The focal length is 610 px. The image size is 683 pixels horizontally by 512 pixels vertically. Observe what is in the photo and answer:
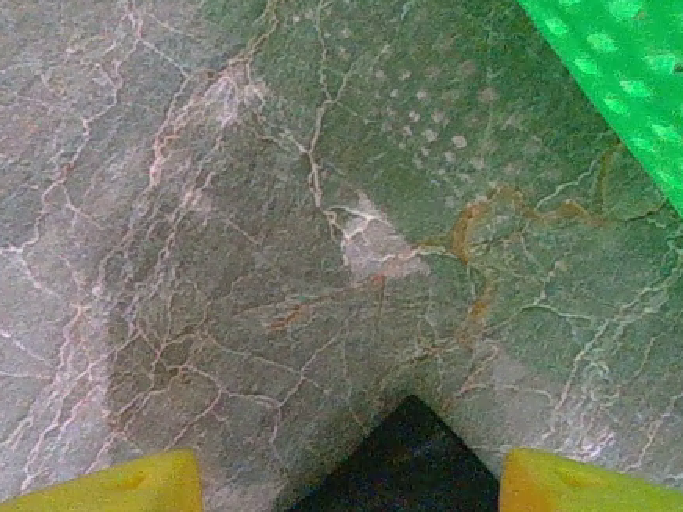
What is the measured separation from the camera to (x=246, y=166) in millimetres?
104

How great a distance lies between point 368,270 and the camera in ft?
0.36

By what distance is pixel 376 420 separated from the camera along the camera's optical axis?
11.3 centimetres

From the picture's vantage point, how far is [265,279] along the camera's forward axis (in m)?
0.11

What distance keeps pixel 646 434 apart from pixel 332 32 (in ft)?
0.32

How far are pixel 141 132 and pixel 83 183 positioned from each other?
0.01m

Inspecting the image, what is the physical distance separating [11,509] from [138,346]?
0.04 metres

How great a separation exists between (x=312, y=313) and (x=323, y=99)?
37 mm

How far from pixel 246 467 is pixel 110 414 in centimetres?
2.6

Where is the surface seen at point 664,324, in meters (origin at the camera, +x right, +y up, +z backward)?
(0.062, -0.013, -0.116)

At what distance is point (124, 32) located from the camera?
0.323 ft

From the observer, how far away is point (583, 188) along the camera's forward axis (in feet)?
0.36

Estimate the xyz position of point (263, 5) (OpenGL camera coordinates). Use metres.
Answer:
(-0.013, 0.041, -0.100)

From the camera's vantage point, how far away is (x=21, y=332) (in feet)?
0.34

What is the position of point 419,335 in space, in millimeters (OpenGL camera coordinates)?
(14, -14, -111)

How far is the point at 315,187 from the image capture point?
0.10 metres

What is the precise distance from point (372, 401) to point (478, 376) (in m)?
0.02

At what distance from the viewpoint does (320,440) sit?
4.44 inches
